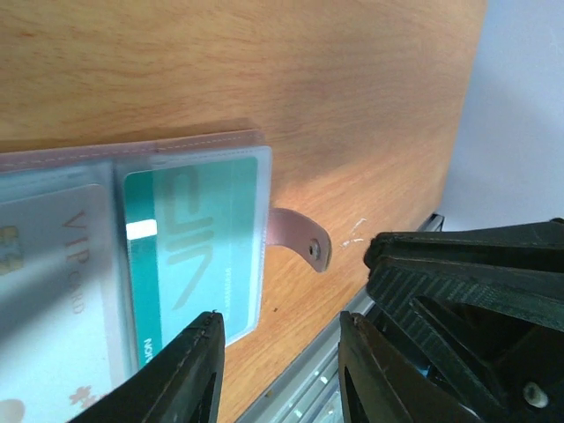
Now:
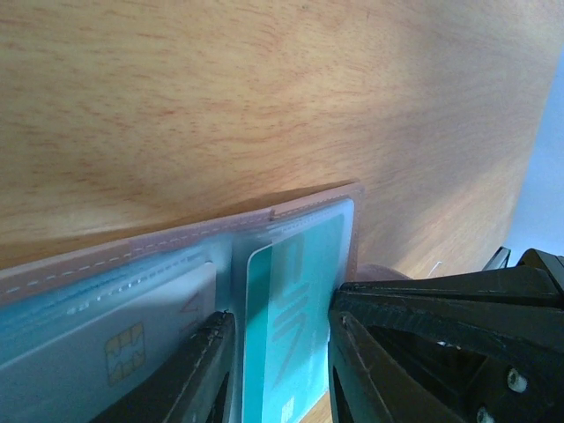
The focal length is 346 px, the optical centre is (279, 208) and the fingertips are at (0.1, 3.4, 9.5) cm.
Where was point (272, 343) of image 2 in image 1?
[167, 265]
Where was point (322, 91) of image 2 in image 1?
[205, 34]
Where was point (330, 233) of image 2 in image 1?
[236, 175]
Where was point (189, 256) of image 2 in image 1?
[68, 174]
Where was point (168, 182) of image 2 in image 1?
[37, 104]
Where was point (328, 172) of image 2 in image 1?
[221, 115]
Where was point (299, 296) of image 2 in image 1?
[199, 228]
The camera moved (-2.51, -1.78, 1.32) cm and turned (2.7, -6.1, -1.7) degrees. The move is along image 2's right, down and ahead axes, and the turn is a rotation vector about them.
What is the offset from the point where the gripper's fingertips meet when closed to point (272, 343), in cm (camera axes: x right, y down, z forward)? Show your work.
In image 1: (167, 265)
Lens distortion: small
With the camera's turn undone = (167, 265) rotated by (-2.7, 6.1, 1.7) degrees = (204, 277)
Parallax in x = 204 - 272 = -68 px
Pixels from centre = 204 - 279 = -75 px
Depth = (focal length × move right - pixels from centre × move ahead) / parallax = (346 × (-2.51) - (-75) × 1.32) / (-68) = (-868.46 - (-99)) / (-68) = -769.46 / (-68) = 11.3 cm
Right of the camera = (x - centre x) × depth / focal length = (272 - 279) × 11.3 / 346 = -0.2 cm
Down from the camera = (y - centre y) × depth / focal length = (343 - 208) × 11.3 / 346 = 4.4 cm
Offset = (right, down, depth) - fingertips = (-0.2, 4.4, 11.3) - (0.1, 3.4, 9.5) = (-0.3, 1.0, 1.8) cm
Would closing now pinch that exact spot? maybe
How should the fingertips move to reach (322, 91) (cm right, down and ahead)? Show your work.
In image 1: (205, 34)
Lens distortion: small
With the camera's turn undone = (205, 34) rotated by (-2.7, 6.1, 1.7) degrees = (249, 55)
Parallax in x = 249 - 322 = -73 px
Pixels from centre = 249 - 279 = -30 px
Depth = (focal length × move right - pixels from centre × move ahead) / parallax = (346 × (-2.51) - (-30) × 1.32) / (-73) = (-868.46 - (-39.6)) / (-73) = -828.86 / (-73) = 11.4 cm
Right of the camera = (x - centre x) × depth / focal length = (322 - 279) × 11.4 / 346 = 1.4 cm
Down from the camera = (y - centre y) × depth / focal length = (91 - 208) × 11.4 / 346 = -3.9 cm
Offset = (right, down, depth) - fingertips = (1.4, -3.9, 11.4) - (0.1, 3.4, 9.5) = (1.3, -7.3, 1.9) cm
Would closing now pinch that exact spot? no
